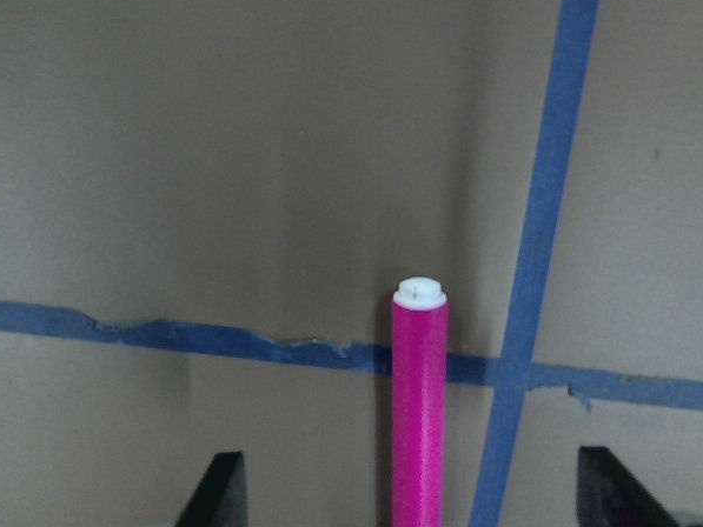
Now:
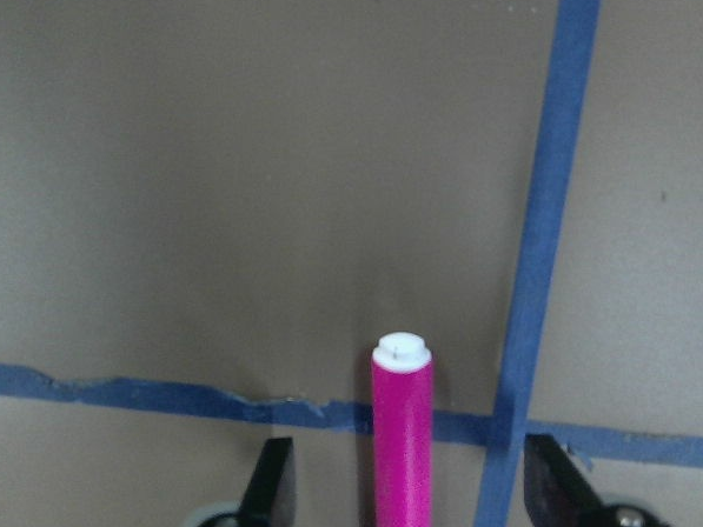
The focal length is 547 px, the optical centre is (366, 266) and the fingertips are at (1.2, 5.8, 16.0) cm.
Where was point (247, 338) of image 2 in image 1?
[277, 283]
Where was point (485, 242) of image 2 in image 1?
[496, 194]
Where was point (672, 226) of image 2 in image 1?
[665, 181]
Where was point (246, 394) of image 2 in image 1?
[275, 336]
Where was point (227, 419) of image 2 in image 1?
[257, 360]
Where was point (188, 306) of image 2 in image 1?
[224, 252]
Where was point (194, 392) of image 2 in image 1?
[228, 334]
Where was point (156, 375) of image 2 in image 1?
[192, 318]
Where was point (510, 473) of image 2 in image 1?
[516, 413]
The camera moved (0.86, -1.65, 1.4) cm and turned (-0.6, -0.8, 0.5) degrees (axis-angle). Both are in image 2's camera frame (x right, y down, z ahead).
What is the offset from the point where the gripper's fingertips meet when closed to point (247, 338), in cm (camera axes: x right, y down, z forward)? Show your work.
In image 1: (277, 283)
Lens distortion: small
With the camera's turn undone = (277, 283) rotated by (0.6, 0.8, -0.5) degrees = (285, 278)
Disparity in y = 278 - 338 = -60 px
Pixels from centre = 278 - 266 = 12 px
Depth = (focal length * move down - pixels from centre * move ahead) / disparity = (547 * (-1.65) - 12 * 1.4) / (-60) = (-902.55 - 16.8) / (-60) = -919.35 / (-60) = 15.3 cm
Right of the camera = (x - centre x) * depth / focal length = (247 - 366) * 15.3 / 547 = -3.3 cm
Down from the camera = (y - centre y) * depth / focal length = (338 - 266) * 15.3 / 547 = 2.0 cm
Offset = (right, down, depth) - fingertips = (-3.3, 2.0, 15.3) - (1.2, 5.8, 16.0) = (-4.5, -3.8, -0.7) cm
Between the fingers? no
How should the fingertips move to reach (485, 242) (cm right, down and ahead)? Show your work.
In image 1: (496, 194)
Lens distortion: small
With the camera's turn undone = (496, 194) rotated by (0.6, 0.8, -0.5) degrees = (504, 187)
Disparity in y = 187 - 242 = -55 px
Pixels from centre = 187 - 266 = -79 px
Depth = (focal length * move down - pixels from centre * move ahead) / disparity = (547 * (-1.65) - (-79) * 1.4) / (-55) = (-902.55 - (-110.6)) / (-55) = -791.95 / (-55) = 14.4 cm
Right of the camera = (x - centre x) * depth / focal length = (485 - 366) * 14.4 / 547 = 3.1 cm
Down from the camera = (y - centre y) * depth / focal length = (242 - 266) * 14.4 / 547 = -0.6 cm
Offset = (right, down, depth) - fingertips = (3.1, -0.6, 14.4) - (1.2, 5.8, 16.0) = (1.9, -6.4, -1.6) cm
Between the fingers? no
